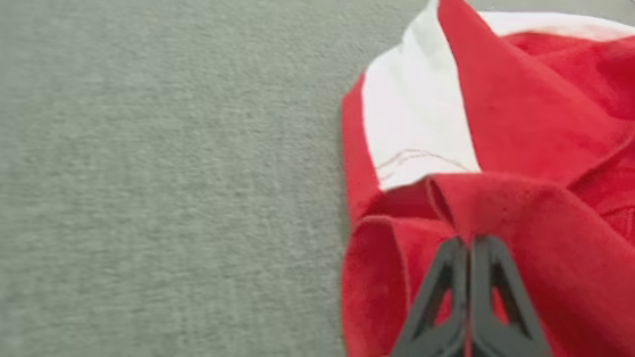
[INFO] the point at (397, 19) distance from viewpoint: 27.7 centimetres
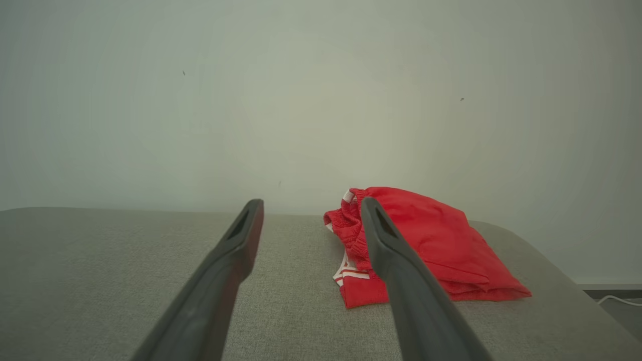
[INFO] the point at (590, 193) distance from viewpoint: 48.9 centimetres
